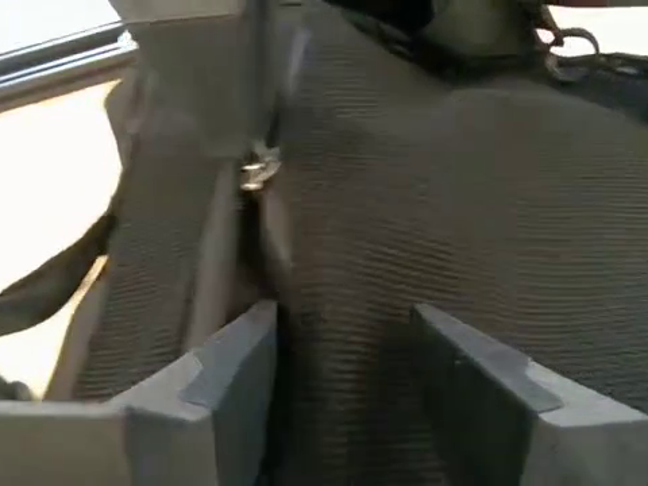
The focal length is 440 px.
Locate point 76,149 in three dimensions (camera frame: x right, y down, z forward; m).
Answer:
(-0.206, -0.078, 0.353)

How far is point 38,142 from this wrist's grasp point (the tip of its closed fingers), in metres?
0.380

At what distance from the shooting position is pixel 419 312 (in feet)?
0.321

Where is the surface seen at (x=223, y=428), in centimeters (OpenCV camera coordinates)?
(-1.4, 2.5, 5.9)

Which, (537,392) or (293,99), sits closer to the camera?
(537,392)

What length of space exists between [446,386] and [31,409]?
0.069 m

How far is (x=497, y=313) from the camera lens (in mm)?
117

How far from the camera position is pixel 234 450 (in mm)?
65

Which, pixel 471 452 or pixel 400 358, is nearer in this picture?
pixel 471 452

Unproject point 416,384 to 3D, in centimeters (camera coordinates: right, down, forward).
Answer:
(2.1, 3.2, 9.9)

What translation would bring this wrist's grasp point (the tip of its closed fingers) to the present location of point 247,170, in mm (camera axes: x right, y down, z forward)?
(-26, -40, 10)

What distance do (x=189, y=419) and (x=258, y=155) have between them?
0.083m

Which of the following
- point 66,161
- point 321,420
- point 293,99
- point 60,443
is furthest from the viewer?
point 66,161

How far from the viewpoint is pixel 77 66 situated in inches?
15.77

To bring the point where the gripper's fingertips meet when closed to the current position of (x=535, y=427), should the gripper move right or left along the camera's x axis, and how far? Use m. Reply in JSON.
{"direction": "right", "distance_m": 0.022}

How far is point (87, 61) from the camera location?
40.1 centimetres

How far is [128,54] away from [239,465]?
429mm

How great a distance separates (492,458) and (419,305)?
0.040 metres

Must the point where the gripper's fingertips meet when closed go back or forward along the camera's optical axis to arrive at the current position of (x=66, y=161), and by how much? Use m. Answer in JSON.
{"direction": "forward", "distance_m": 0.234}

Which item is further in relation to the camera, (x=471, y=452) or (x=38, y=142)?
(x=38, y=142)

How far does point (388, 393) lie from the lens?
0.328 ft

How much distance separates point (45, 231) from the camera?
297mm

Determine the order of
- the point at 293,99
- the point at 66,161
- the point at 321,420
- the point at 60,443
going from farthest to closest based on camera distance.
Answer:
the point at 66,161 > the point at 293,99 > the point at 321,420 > the point at 60,443

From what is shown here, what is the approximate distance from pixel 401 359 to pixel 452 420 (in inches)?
0.94

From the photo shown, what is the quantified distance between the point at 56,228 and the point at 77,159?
7.4cm

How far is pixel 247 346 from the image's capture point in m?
0.077

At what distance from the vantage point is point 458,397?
78mm
